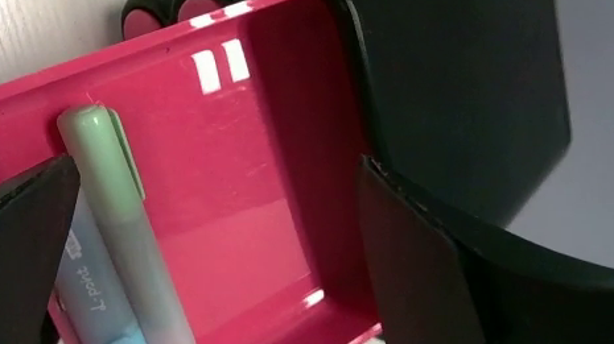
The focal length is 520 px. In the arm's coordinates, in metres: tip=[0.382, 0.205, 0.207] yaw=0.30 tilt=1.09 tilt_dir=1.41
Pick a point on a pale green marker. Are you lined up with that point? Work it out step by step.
Pale green marker: at (91, 131)
Where the gripper would land if it went straight down: (119, 158)
Gap right in the picture ≈ -0.011 m
Gap up in the picture ≈ 0.010 m
Picture right, in the arm's axes = (cos(yaw), sin(yaw)) = (cos(0.30), sin(0.30)) = (0.955, 0.296)
Picture up, in the arm's axes = (-sin(yaw), cos(yaw)) = (-0.296, 0.955)
Move = gap right × picture right + gap up × picture up = -0.011 × (0.955, 0.296) + 0.010 × (-0.296, 0.955) = (-0.013, 0.006) m
Goal = tip + move = (0.382, 0.205) + (-0.013, 0.006) = (0.369, 0.211) m
Length of the move = √((-0.013)² + 0.006²) = 0.014 m
Lined up (within 0.02 m)? 0.014 < 0.02, so yes
